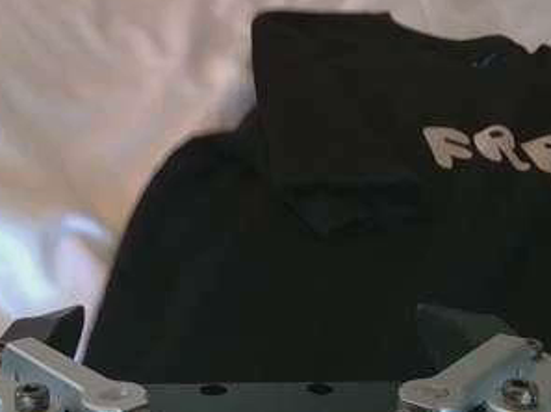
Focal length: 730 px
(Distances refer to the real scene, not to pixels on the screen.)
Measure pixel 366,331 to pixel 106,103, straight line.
About 246 mm.
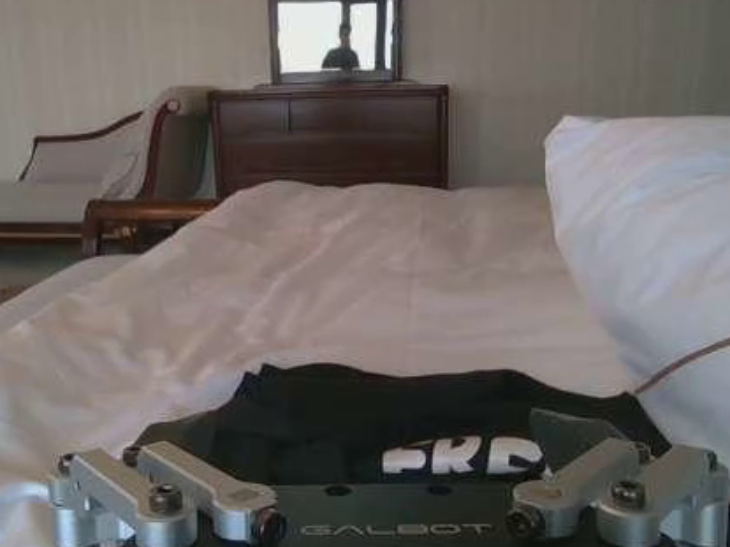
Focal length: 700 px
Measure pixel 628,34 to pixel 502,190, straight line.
About 2240 mm.
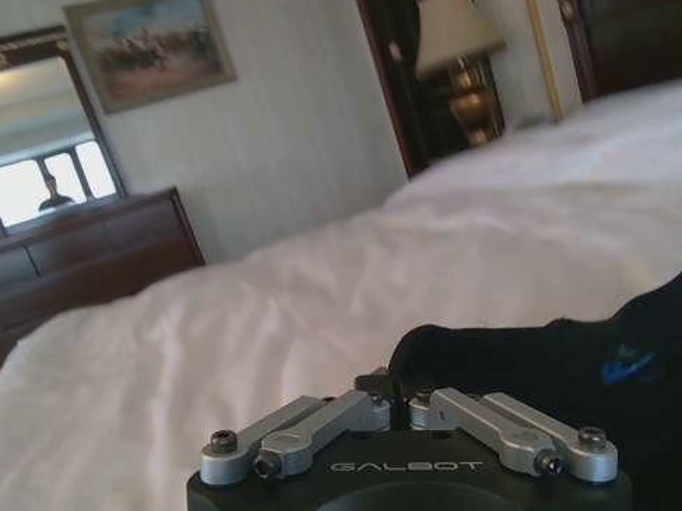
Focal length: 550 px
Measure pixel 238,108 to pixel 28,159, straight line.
About 1186 mm.
